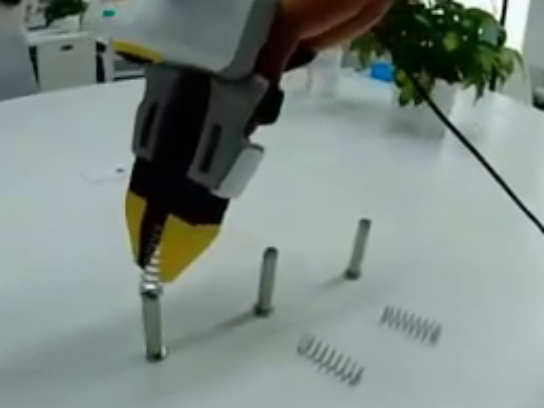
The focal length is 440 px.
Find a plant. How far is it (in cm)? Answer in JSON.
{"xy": [434, 40], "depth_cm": 74.9}
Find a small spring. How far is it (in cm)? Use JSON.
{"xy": [327, 356], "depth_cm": 32.1}
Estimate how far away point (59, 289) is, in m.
0.361
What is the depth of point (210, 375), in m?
0.298
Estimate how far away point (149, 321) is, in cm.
28.5
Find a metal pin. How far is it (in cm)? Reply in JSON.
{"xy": [363, 229], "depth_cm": 38.6}
